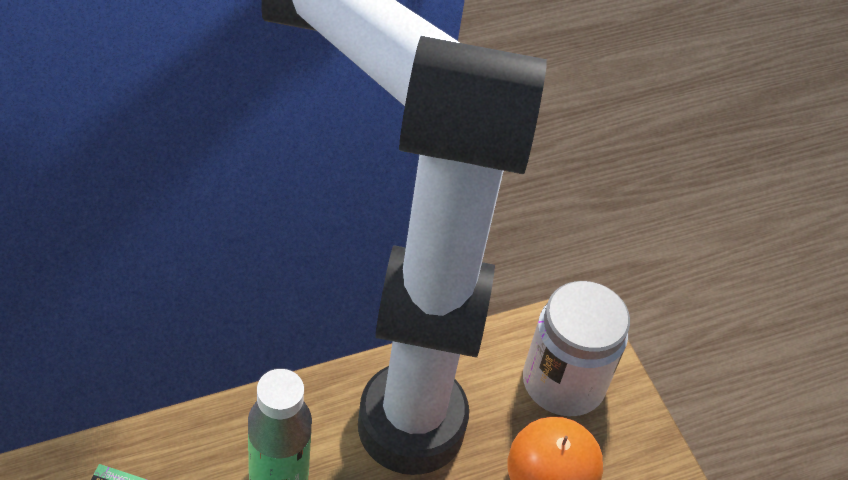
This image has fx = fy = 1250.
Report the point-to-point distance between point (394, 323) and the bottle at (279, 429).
Somewhere around 10.6 cm.
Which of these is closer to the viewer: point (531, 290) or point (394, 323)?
I'd say point (394, 323).
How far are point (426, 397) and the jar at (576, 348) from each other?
Approximately 11.5 cm.
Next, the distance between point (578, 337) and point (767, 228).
~108.9 cm
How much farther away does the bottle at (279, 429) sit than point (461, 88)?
The bottle at (279, 429) is 18.2 cm farther back.
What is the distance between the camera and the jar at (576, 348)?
Maybe 89.3 cm.
